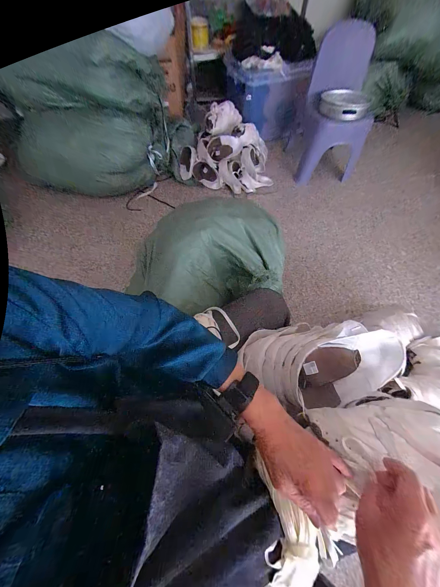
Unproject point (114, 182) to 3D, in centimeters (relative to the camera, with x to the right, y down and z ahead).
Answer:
(-65.3, -68.6, 129.6)

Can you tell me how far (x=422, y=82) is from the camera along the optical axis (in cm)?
149.4

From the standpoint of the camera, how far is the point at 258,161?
53.20 inches

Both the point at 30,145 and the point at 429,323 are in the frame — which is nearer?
the point at 429,323

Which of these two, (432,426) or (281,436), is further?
(432,426)

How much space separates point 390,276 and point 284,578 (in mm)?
1151

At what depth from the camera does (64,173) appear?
1318 mm

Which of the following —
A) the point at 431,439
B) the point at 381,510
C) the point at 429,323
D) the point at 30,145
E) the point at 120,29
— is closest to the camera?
the point at 381,510

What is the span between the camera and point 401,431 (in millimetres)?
326

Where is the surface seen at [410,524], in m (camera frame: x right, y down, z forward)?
(0.183, 0.222, 0.201)

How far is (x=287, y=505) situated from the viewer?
322mm

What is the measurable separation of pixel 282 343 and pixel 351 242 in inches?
37.96

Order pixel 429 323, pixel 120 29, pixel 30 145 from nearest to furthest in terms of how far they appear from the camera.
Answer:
1. pixel 429 323
2. pixel 120 29
3. pixel 30 145

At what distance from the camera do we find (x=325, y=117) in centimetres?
118.9

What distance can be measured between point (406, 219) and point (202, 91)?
1.766 meters

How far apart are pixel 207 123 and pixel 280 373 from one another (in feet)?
5.100

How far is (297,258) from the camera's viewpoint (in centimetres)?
109.8

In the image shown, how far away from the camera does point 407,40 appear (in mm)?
1278

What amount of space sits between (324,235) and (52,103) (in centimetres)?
169.2

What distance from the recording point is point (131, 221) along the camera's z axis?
47.06 inches

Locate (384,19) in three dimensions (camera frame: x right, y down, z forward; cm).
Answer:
(92.8, -154.3, 118.2)

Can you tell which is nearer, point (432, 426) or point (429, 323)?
point (432, 426)

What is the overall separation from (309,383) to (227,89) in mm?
1879
